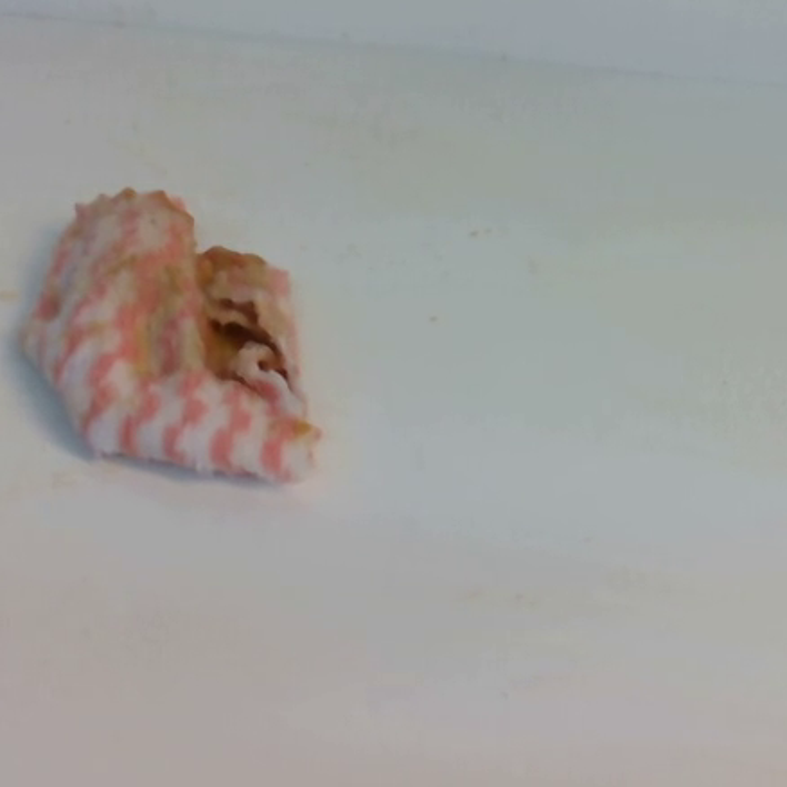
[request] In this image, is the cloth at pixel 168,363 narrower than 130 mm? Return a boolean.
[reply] true
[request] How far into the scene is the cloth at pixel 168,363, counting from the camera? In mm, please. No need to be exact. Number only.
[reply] 336
